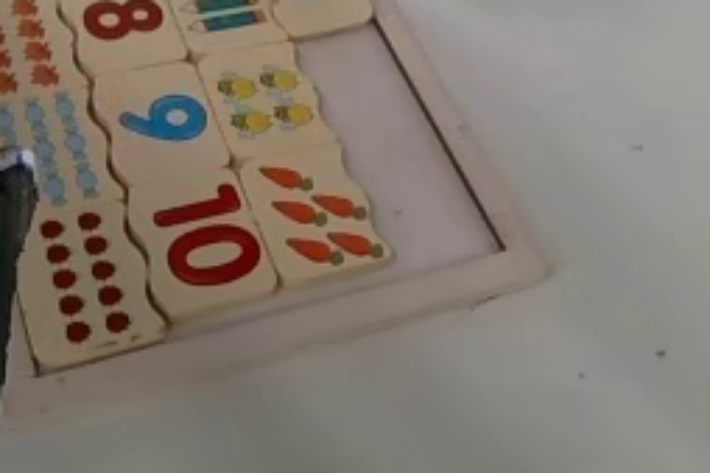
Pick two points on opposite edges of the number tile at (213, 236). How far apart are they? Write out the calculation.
True span ≈ 2.5 cm
Edge pixels: (149, 258), (253, 223)
Span in the image = √((253 − 149)² + (258 − 223)²) = 110 px
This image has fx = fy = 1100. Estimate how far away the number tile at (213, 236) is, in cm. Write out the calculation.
Distance from the camera = focal length × true span ÷ span in the image = 1100 × 2.5 ÷ 110 = 25.0 cm
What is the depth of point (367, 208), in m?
0.265
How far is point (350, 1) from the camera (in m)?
0.310
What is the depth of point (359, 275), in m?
0.252
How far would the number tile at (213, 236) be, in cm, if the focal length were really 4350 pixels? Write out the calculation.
Distance from the camera = focal length × true span ÷ span in the image = 4350 × 2.5 ÷ 110 = 98.9 cm
